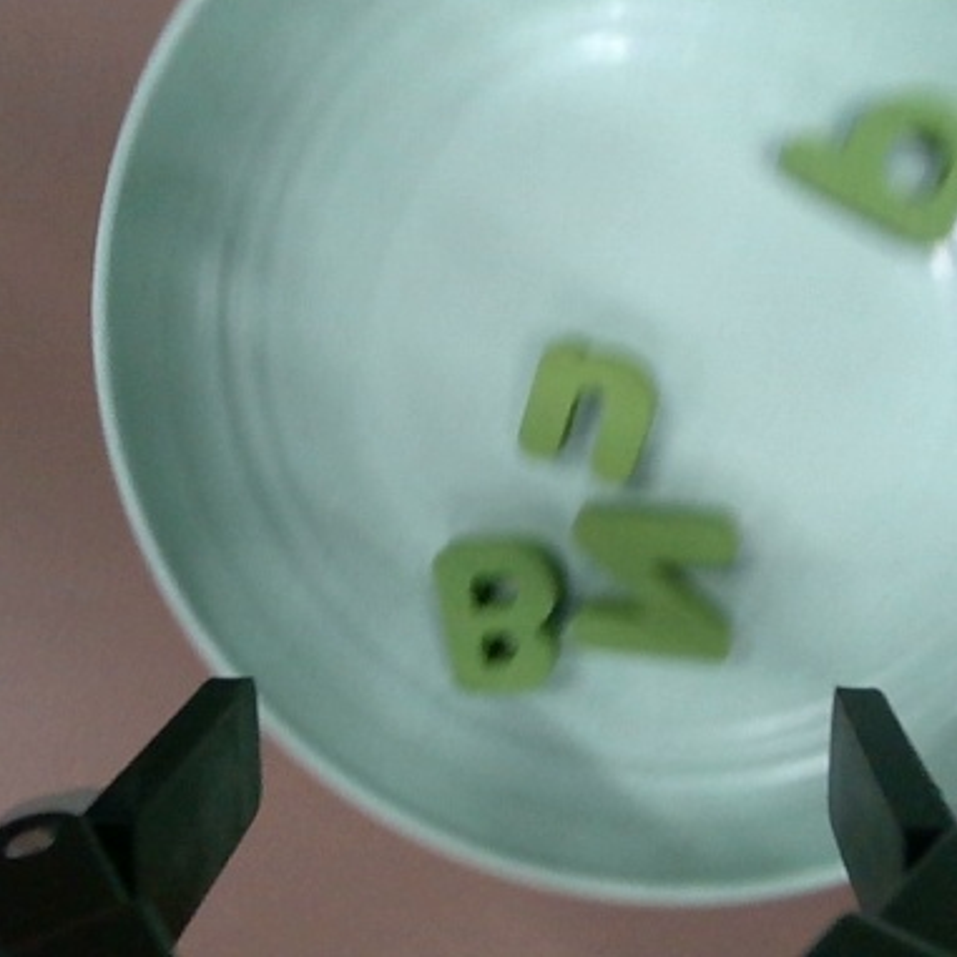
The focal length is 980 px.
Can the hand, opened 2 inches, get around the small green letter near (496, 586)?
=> yes
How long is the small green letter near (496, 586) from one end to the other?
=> 1.2 inches
